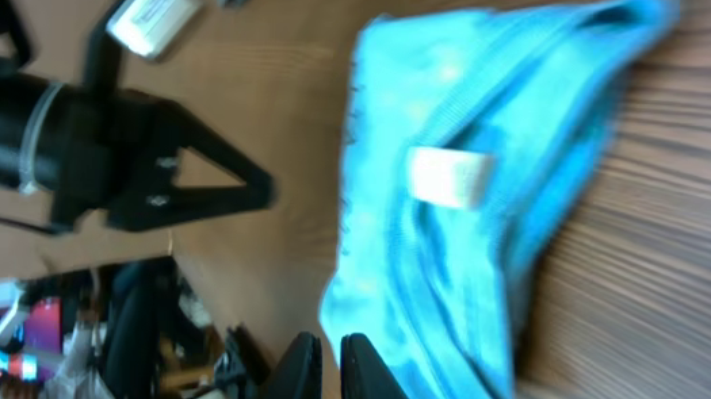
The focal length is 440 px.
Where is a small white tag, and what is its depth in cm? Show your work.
Position in the image: (448, 173)
Edge pixels: (409, 173), (487, 182)
Span in pixels = √((487 - 409)² + (182 - 173)²) = 79 px
Physical span ≈ 4.0 cm
Depth = focal length × physical span / span in pixels = 440 × 4.0 / 79 = 22.3 cm
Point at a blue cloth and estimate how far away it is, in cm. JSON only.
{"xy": [488, 81], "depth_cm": 19.9}
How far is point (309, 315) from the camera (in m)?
0.429
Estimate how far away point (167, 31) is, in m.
0.205
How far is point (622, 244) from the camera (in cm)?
19.7
